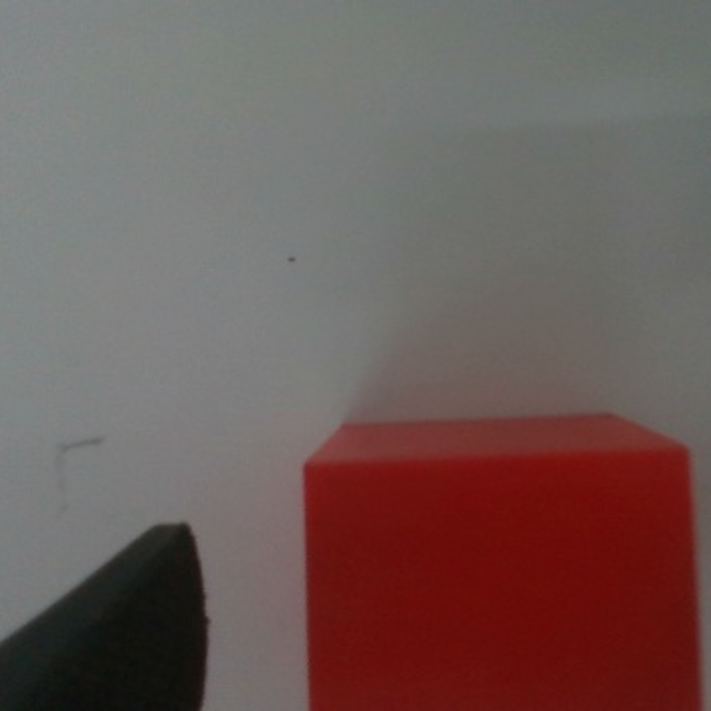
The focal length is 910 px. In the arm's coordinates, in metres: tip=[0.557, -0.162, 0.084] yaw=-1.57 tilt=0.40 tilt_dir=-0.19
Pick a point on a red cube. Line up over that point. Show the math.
Red cube: pixel (501, 560)
Going straight down, the gripper lands at: (471, 542)
Gap right in the image ~ 0.005 m
Gap up in the image ~ -0.003 m
Image right, in the arm's axes = (cos(yaw), sin(yaw)) = (cos(-1.57), sin(-1.57)) = (0.001, -1.000)
Image up, in the arm's axes = (-sin(yaw), cos(yaw)) = (1.000, 0.001)
Move = gap right * image right + gap up * image up = 0.005 * (0.001, -1.000) + (-0.003) * (1.000, 0.001) = (-0.003, -0.005) m
Target = tip + move = (0.557, -0.162) + (-0.003, -0.005) = (0.554, -0.167) m
Length of the move = sqrt((-0.003)**2 + (-0.005)**2) = 0.006 m
Lined up already (within 0.02 m)? 0.006 < 0.02, so yes
